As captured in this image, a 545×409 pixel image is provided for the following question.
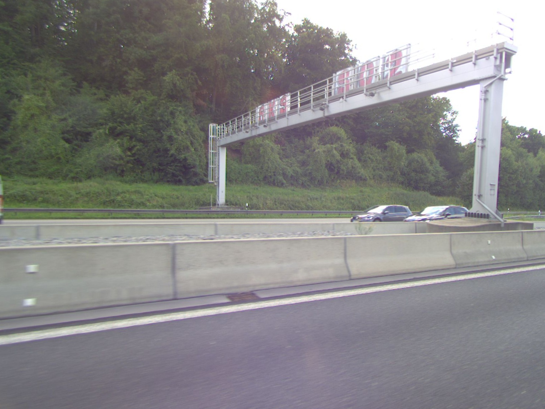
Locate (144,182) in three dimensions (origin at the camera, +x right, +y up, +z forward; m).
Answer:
(-13.61, 2.25, 38.43)

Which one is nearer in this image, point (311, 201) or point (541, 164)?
point (311, 201)

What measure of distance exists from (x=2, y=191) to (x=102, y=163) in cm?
3130

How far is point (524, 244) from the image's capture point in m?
10.7

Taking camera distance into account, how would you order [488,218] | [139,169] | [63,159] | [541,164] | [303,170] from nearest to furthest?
[488,218] < [63,159] < [139,169] < [303,170] < [541,164]

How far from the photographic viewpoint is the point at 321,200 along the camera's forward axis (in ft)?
144

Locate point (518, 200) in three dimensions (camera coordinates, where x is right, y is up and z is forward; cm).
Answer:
(5265, 72, 7192)

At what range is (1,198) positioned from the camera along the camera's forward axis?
11808mm

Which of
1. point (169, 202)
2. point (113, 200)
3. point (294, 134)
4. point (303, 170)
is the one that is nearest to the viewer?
point (113, 200)

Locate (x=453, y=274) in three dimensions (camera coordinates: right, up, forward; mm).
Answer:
(3987, -1480, 7453)

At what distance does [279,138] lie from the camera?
63.1m

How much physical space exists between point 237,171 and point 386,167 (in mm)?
29568

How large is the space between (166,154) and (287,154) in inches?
802

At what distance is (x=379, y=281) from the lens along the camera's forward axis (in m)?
6.67

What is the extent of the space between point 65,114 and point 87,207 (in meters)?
17.6

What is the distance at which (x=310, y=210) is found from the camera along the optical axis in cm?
3855

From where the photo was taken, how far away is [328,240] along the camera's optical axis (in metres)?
7.18

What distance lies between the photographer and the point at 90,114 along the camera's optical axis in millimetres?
42675

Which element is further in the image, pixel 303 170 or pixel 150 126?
pixel 303 170

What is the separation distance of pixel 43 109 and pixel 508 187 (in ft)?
252

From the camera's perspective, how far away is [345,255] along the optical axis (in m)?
7.35

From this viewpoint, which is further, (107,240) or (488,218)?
(488,218)

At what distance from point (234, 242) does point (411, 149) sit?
74756mm
